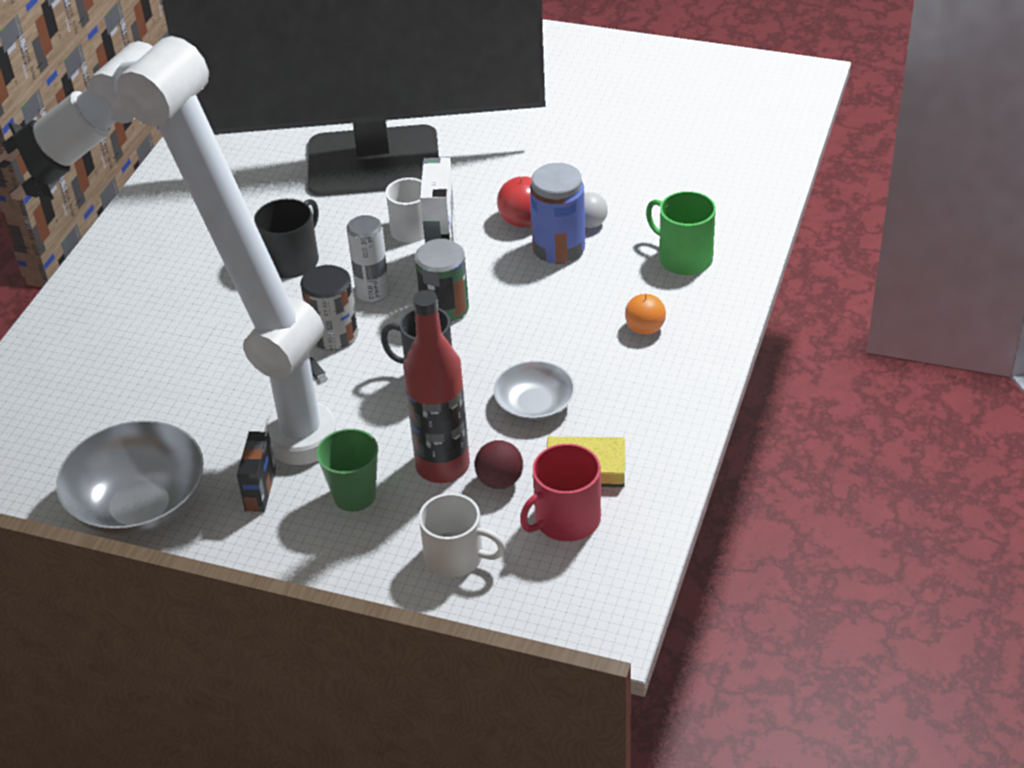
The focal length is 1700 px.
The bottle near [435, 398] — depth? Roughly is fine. ~2.2 metres
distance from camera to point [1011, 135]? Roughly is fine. ~3.0 metres
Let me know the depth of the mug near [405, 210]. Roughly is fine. ~2.6 metres
